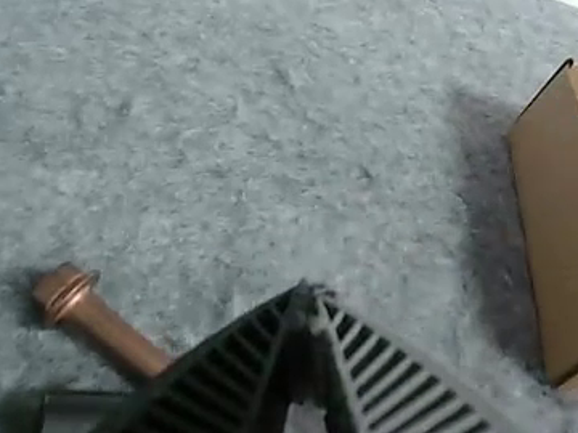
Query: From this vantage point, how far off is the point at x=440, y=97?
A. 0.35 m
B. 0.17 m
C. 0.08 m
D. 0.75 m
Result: A
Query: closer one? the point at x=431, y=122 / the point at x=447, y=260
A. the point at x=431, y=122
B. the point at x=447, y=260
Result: B
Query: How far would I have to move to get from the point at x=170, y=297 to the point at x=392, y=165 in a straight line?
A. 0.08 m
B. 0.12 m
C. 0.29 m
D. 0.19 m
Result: B
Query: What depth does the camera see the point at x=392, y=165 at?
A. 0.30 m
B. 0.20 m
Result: A
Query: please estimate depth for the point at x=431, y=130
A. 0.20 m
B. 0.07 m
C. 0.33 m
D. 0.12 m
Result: C
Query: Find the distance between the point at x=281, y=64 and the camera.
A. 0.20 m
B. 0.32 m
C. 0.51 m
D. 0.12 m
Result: B
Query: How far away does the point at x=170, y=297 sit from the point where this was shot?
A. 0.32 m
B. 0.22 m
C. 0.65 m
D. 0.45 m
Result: B
